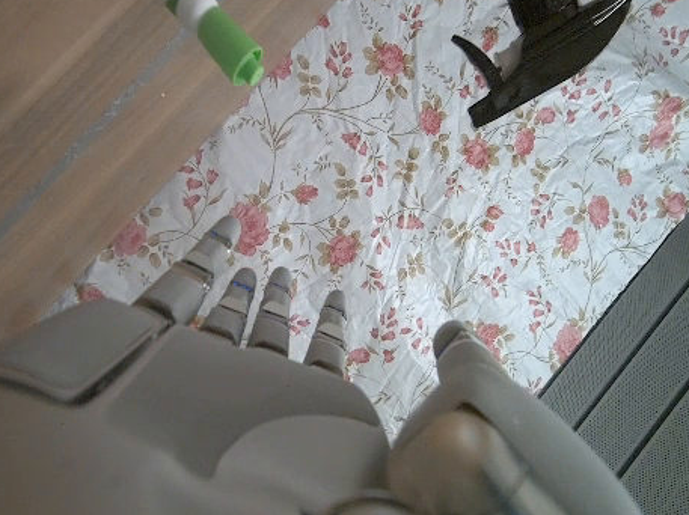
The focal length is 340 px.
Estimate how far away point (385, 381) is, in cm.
65.9
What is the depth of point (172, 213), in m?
0.567
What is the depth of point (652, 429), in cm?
111.3
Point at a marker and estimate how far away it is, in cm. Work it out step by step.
Pixel: (211, 24)
Edge pixels: (200, 41), (228, 17)
Size in pixels = √((228 - 200)² + (41 - 17)²) = 37 px
Physical size ≈ 1.5 cm
Distance = focal length × physical size / size in pixels = 340 × 1.5 / 37 = 13.8 cm
